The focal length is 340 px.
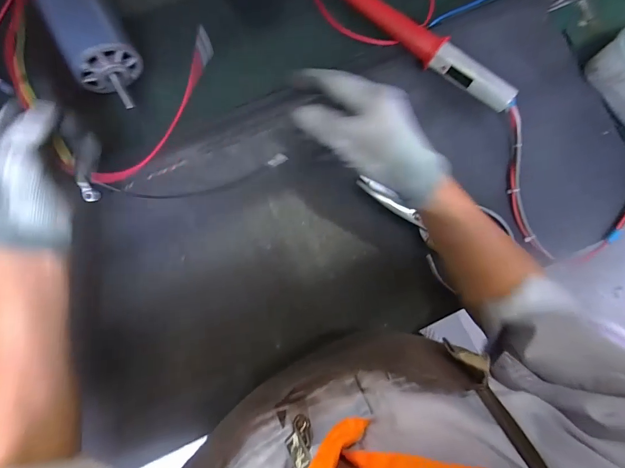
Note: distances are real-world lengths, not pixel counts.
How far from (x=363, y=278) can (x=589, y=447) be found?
0.846 feet

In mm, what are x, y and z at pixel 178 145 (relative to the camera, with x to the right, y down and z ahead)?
(-168, -111, 414)

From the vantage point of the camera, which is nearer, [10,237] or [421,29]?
[10,237]

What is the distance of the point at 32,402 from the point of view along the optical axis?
0.265 meters

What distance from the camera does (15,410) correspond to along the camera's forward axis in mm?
255

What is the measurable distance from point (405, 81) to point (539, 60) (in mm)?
222

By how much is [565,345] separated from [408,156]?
0.565ft

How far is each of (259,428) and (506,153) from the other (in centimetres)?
43.1

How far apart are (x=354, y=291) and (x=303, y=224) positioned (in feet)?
0.335

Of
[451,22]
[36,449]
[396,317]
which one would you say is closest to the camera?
[36,449]

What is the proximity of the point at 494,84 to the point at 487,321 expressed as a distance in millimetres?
280

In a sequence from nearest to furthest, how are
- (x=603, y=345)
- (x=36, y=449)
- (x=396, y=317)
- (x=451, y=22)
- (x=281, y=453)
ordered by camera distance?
(x=281, y=453) → (x=603, y=345) → (x=36, y=449) → (x=396, y=317) → (x=451, y=22)

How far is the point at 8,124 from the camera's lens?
275 millimetres

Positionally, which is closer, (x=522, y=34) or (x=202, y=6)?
(x=202, y=6)

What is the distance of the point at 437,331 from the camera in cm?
56.3

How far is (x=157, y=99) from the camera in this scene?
422 mm

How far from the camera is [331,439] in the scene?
0.202 m

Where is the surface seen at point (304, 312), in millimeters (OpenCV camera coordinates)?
(-11, 94, 418)

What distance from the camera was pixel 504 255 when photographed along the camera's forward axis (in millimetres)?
322

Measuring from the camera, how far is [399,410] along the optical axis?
23.1 centimetres

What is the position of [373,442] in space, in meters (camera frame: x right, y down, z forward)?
(0.038, 0.133, 0.227)

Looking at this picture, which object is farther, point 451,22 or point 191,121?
point 451,22

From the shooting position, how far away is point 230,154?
0.421 m
